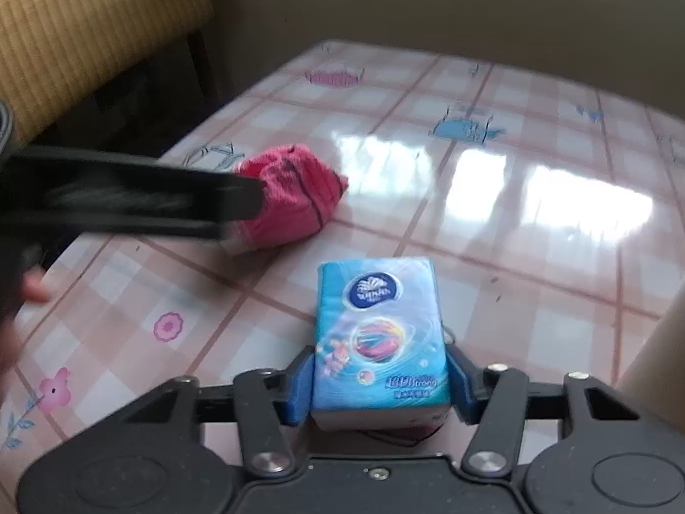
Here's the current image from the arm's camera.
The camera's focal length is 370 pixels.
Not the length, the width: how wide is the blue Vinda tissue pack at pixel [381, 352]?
4.2 cm.
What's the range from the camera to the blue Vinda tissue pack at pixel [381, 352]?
11.8 cm.
